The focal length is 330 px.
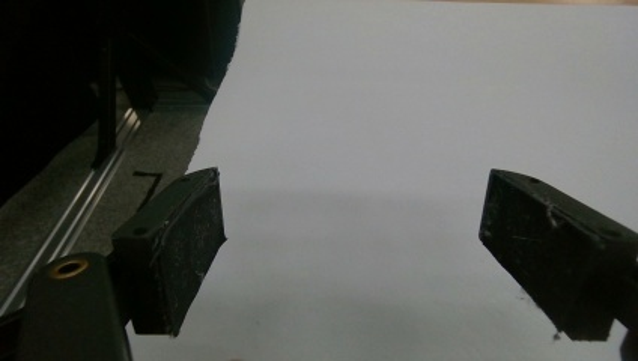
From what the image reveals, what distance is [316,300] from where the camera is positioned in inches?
5.39

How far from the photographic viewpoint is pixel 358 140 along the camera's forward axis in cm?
20.8

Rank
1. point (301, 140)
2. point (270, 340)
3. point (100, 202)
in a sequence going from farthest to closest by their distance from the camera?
point (100, 202) → point (301, 140) → point (270, 340)

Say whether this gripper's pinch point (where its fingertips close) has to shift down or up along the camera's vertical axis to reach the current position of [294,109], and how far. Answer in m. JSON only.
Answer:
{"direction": "up", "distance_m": 0.052}

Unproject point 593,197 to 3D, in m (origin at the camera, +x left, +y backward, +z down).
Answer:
(-0.149, -0.176, 0.009)

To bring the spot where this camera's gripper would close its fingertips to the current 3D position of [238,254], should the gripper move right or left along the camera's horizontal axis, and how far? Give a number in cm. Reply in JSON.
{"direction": "left", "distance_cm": 4.7}

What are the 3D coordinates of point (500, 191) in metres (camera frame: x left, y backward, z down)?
(-0.051, -0.092, 0.003)

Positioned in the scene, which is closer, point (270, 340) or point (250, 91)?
point (270, 340)

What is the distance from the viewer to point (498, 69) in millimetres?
271

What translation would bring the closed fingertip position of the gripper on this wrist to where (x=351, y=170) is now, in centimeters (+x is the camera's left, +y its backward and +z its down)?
(-0.9, -7.7, -0.8)

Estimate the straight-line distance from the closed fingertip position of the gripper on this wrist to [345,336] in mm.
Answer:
61

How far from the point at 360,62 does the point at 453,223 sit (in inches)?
6.66

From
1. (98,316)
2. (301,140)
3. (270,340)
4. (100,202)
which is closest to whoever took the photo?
(98,316)

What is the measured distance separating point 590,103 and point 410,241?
0.196m

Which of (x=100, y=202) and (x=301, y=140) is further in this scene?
(x=100, y=202)

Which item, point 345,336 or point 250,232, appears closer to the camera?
point 345,336

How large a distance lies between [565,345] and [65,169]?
1388mm

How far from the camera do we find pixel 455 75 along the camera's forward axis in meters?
0.264

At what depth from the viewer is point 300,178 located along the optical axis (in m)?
0.185

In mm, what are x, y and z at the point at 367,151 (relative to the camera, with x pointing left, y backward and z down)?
(-30, -200, -18)

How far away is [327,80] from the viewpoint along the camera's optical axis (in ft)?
0.841

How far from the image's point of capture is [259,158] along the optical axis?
0.195m

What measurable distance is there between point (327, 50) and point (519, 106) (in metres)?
0.162

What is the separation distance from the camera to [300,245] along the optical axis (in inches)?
6.09

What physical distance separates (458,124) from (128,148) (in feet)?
4.546

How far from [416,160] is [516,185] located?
0.111 m

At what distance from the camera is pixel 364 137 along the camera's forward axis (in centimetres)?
20.9
